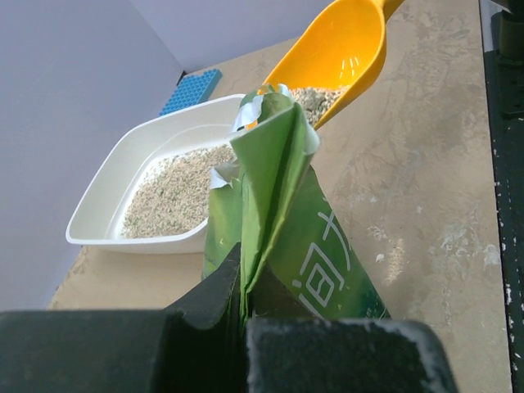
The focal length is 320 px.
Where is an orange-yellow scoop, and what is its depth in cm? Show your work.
Position in the image: (339, 52)
Endpoints: (311, 24), (376, 78)
Apparent span = sqrt((376 - 311)**2 + (78 - 24)**2) = 85 px
True span ~ 5.9 cm
Depth = focal length * true span / apparent span = 320 * 5.9 / 85 = 22.2 cm
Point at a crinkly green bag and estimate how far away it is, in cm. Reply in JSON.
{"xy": [270, 206], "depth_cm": 9.5}
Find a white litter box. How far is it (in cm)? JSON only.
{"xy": [201, 126], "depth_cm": 61.1}
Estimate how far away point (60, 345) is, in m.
0.031
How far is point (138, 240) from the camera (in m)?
0.431
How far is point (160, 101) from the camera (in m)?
0.881
